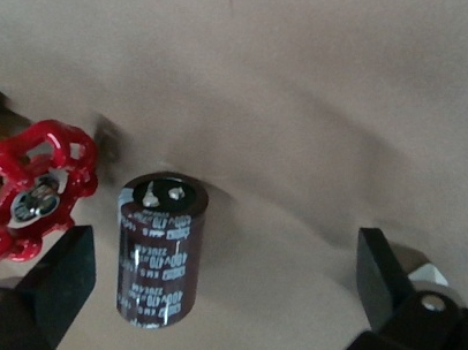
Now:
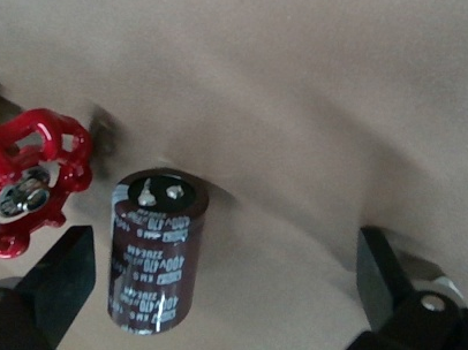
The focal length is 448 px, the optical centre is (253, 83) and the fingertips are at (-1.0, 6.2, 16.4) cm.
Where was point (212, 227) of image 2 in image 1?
[212, 225]
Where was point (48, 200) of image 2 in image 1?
[59, 205]
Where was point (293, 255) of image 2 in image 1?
[289, 249]
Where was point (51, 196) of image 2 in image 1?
[61, 201]
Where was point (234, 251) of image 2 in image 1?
[234, 247]
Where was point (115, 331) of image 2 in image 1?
[124, 326]
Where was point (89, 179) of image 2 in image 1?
[95, 184]
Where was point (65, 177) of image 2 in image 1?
[73, 183]
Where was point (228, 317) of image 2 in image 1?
[231, 310]
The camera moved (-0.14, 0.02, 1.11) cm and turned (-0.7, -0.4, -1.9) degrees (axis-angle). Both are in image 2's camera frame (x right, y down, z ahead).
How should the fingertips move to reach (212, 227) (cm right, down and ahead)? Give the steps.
Match in image 1: (212, 225)
Lens distortion: small
Corrected for the turn = (212, 225) rotated by (0.7, 0.4, 1.9) degrees = (211, 218)
Parallax in y = 218 − 227 = -9 px, too small to triangulate
Depth ≈ 15.9 cm
Right of the camera = (x − centre x) × depth ÷ focal length = (212 − 253) × 15.9 ÷ 448 = -1.5 cm
Down from the camera = (y − centre y) × depth ÷ focal length = (227 − 83) × 15.9 ÷ 448 = 5.1 cm
From the fingertips = (right, down, depth) − fingertips = (-1.5, 5.1, 15.9) − (-1.0, 6.2, 16.4) = (-0.5, -1.1, -0.5) cm
Would closing now pinch that exact spot? maybe
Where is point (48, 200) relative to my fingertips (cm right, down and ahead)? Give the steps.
Match in image 1: (59, 205)
Lens distortion: small
Corrected for the turn = (59, 205) rotated by (0.7, 0.4, 1.9) degrees = (59, 192)
Parallax in x = 59 − 48 = 11 px
Pixels from centre = 59 − 253 = -194 px
Depth = (focal length × move right − pixels from centre × move ahead) ÷ parallax = (448 × (-0.14) − (-194) × 1.11) ÷ 11 = (-62.72 − (-215.34)) ÷ 11 = 152.62 ÷ 11 = 13.9 cm
Right of the camera = (x − centre x) × depth ÷ focal length = (48 − 253) × 13.9 ÷ 448 = -6.4 cm
Down from the camera = (y − centre y) × depth ÷ focal length = (200 − 83) × 13.9 ÷ 448 = 3.6 cm
From the fingertips = (right, down, depth) − fingertips = (-6.4, 3.6, 13.9) − (-1.0, 6.2, 16.4) = (-5.4, -2.6, -2.5) cm
Would closing now pinch that exact spot? no
